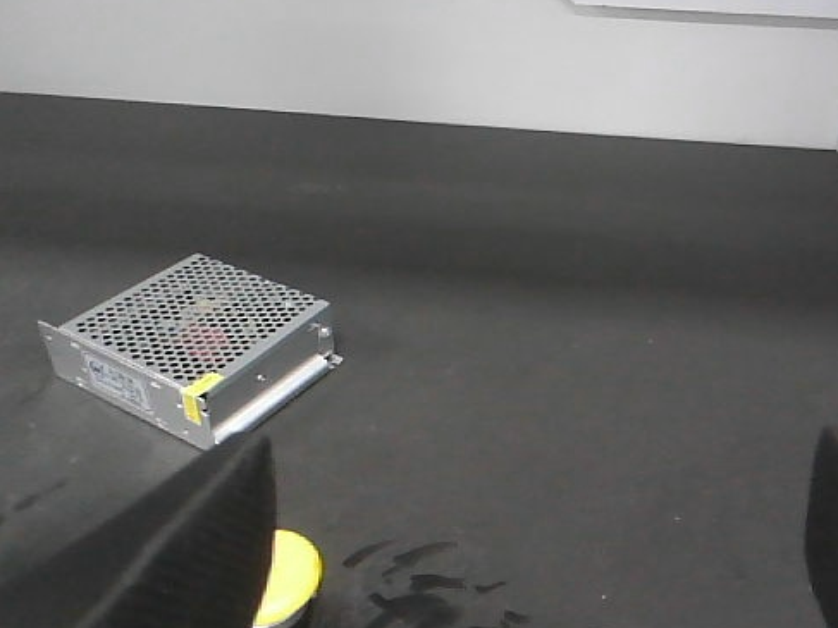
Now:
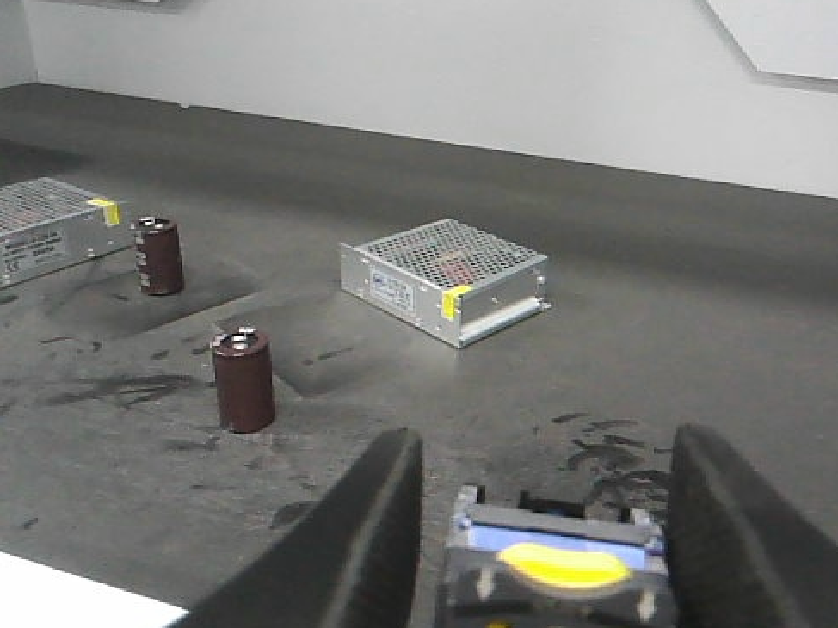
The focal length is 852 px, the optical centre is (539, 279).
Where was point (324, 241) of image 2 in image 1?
[35, 297]
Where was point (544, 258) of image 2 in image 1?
[325, 306]
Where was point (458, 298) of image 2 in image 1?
[202, 398]
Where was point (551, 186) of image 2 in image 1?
[345, 163]
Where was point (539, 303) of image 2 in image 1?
[326, 360]
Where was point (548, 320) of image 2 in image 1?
[339, 385]
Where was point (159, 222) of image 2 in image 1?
out of view
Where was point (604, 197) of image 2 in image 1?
[410, 170]
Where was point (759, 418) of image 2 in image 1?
[604, 505]
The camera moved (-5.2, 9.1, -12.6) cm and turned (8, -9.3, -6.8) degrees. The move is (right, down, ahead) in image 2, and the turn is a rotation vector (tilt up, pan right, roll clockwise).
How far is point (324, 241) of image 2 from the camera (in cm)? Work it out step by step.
Match in image 1: (35, 297)
Lens distortion: too large to triangulate
Estimated depth ≈ 73.5 cm
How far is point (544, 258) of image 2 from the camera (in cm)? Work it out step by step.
Match in image 1: (325, 306)
Lens distortion: small
Corrected for the turn = (325, 306) rotated by (-8, 9.3, 6.8) degrees = (457, 407)
Shift in y = 407 − 258 = 149 px
Pixels from centre = 407 − 279 = 128 px
Depth = (focal length × move down − pixels from centre × move ahead) / shift = (852 × 9.1 − 128 × (-12.6)) / 149 = (7753.2 − (-1612.8)) / 149 = 9366 / 149 = 62.9 cm
